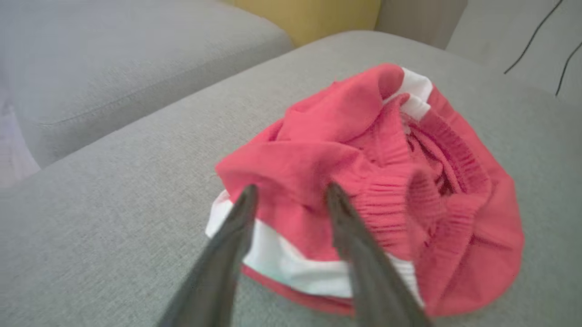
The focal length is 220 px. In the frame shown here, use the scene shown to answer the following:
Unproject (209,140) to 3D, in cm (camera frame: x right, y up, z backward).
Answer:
(-8.0, 3.3, -22.0)

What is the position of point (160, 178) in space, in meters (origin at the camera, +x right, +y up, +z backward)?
(-0.110, -0.005, -0.187)

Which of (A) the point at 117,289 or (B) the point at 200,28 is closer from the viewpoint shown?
(A) the point at 117,289

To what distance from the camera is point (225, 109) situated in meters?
0.257

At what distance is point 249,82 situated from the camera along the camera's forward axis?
30.2cm

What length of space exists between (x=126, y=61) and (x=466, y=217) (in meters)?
0.518

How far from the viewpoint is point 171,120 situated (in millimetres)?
247

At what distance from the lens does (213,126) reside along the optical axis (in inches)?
9.25

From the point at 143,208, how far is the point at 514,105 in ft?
1.520

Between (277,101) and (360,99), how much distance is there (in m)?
0.157

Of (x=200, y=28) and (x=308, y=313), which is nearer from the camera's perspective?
(x=308, y=313)

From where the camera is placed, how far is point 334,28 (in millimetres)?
565

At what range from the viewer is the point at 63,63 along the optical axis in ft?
1.230

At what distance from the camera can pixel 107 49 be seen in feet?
1.309

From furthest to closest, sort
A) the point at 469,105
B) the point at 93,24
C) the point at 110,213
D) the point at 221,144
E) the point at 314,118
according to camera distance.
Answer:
1. the point at 93,24
2. the point at 469,105
3. the point at 221,144
4. the point at 110,213
5. the point at 314,118

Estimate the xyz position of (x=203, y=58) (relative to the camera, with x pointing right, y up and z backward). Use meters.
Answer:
(-0.168, 0.222, -0.425)

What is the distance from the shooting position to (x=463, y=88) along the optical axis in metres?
0.314

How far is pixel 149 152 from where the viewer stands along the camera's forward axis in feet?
0.688

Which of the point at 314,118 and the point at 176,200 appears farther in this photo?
the point at 176,200

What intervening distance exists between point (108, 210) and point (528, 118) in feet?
1.579

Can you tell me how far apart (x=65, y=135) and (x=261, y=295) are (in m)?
0.390

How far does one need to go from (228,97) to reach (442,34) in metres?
0.752

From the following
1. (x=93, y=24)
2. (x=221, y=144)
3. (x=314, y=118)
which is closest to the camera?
(x=314, y=118)
